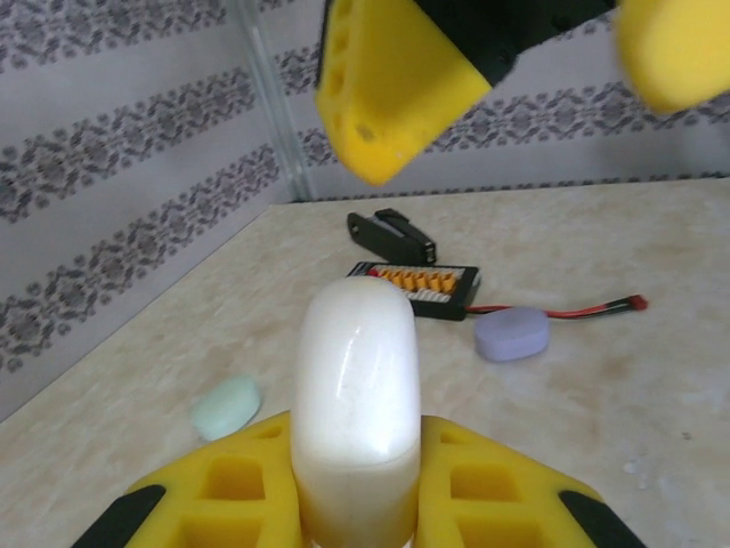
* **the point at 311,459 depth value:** 62 millimeters
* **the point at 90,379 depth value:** 486 millimeters
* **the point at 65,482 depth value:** 366 millimeters
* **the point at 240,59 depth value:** 754 millimeters
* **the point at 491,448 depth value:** 74 millimeters
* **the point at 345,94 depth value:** 124 millimeters
